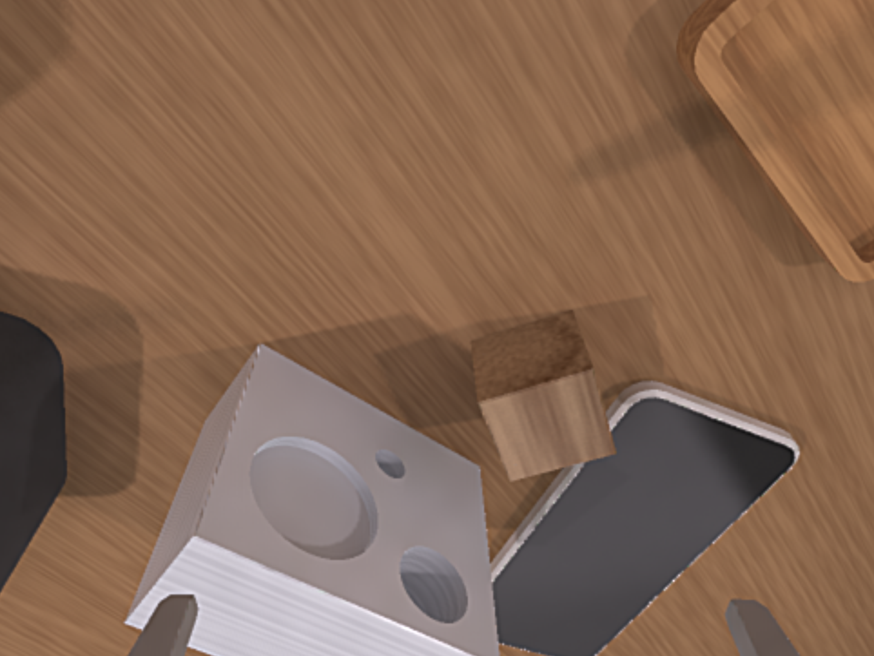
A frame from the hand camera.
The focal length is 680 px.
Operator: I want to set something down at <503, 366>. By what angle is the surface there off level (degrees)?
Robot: 90
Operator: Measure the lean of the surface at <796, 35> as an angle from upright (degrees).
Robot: 90
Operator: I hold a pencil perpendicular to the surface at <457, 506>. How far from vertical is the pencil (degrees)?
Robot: 90
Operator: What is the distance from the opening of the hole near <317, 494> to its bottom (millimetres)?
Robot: 4
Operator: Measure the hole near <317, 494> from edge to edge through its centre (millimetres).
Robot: 41
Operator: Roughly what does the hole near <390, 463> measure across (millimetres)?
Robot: 12
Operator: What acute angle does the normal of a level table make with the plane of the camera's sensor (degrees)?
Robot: 59
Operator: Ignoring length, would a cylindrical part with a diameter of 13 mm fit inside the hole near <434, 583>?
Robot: Yes.
